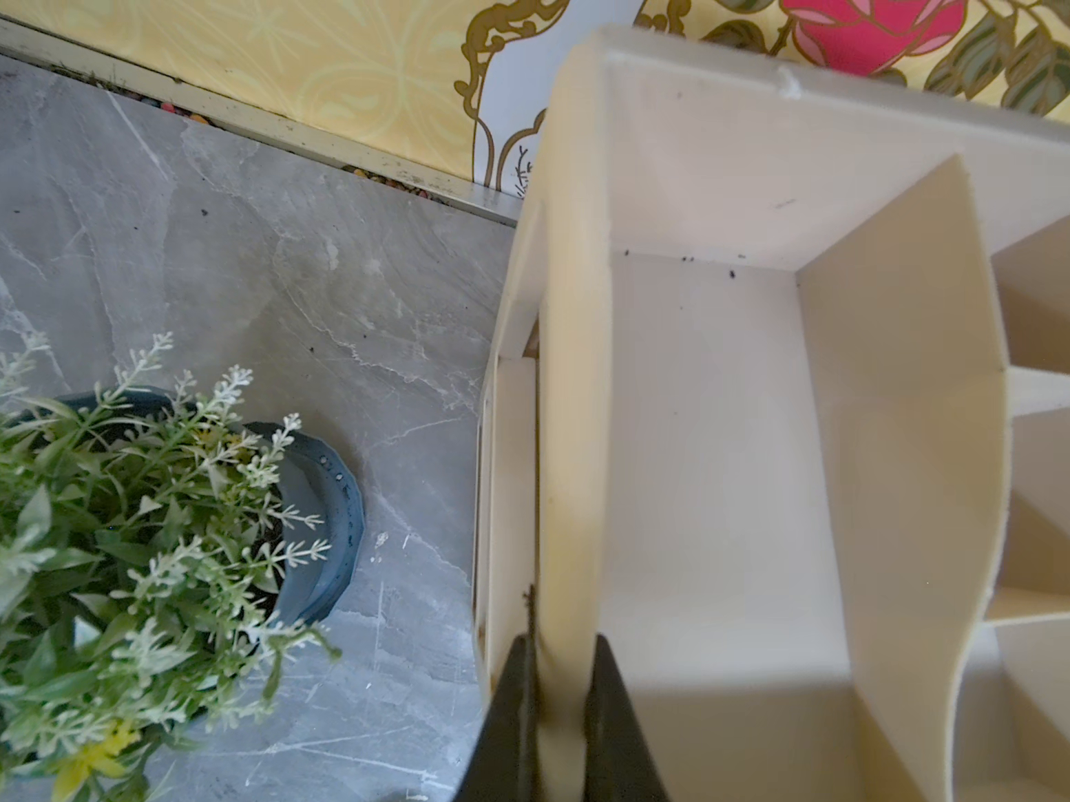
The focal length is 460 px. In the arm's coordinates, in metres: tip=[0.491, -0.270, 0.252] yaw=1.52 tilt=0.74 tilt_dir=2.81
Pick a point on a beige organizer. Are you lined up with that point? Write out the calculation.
Beige organizer: pixel (755, 511)
Where the gripper would land, going straight down: (551, 662)
Offset right in the image: about 0.083 m
Offset up in the image: about 0.029 m
Image right, in the arm's axes = (cos(yaw), sin(yaw)) = (cos(1.52), sin(1.52)) = (0.051, 0.999)
Image up, in the arm's axes = (-sin(yaw), cos(yaw)) = (-0.999, 0.051)
Move = offset right * image right + offset up * image up = 0.083 * (0.051, 0.999) + 0.029 * (-0.999, 0.051) = (-0.025, 0.084) m
New position = tip + move = (0.491, -0.270) + (-0.025, 0.084) = (0.466, -0.186) m
Length of the move = sqrt((-0.025)^2 + 0.084^2) = 0.088 m
Lined up (within 0.02 m)? 0.088 >= 0.02, so no
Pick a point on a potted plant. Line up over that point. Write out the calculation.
Potted plant: pixel (99, 543)
Where the gripper would land, going straight down: (551, 662)
Offset right in the image: about -0.129 m
Offset up in the image: about 0.020 m
Image right, in the arm's axes = (cos(yaw), sin(yaw)) = (cos(1.52), sin(1.52)) = (0.051, 0.999)
Image up, in the arm's axes = (-sin(yaw), cos(yaw)) = (-0.999, 0.051)
Move = offset right * image right + offset up * image up = -0.129 * (0.051, 0.999) + 0.020 * (-0.999, 0.051) = (-0.027, -0.128) m
New position = tip + move = (0.491, -0.270) + (-0.027, -0.128) = (0.464, -0.398) m
Length of the move = sqrt((-0.027)^2 + (-0.128)^2) = 0.131 m
Lined up before moving (within 0.02 m)? 0.131 >= 0.02, so no
